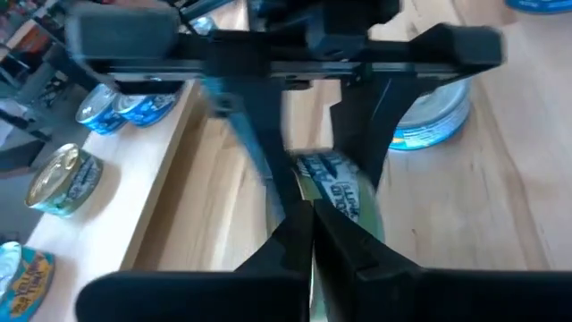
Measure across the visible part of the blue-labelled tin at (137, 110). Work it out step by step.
Actual size ≈ 6.4 cm
Edges: (116, 111), (170, 110)
Apparent size = √((170 - 116)² + (111 - 110)²) = 54 px
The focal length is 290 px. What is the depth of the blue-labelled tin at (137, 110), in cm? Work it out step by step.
Depth = focal length × actual size / apparent size = 290 × 6.4 / 54 = 34.4 cm
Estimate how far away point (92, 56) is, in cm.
9.0
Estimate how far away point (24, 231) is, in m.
2.354
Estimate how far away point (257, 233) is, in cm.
25.7
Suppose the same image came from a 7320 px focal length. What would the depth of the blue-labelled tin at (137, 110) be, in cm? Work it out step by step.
Depth = focal length × actual size / apparent size = 7320 × 6.4 / 54 = 867.6 cm
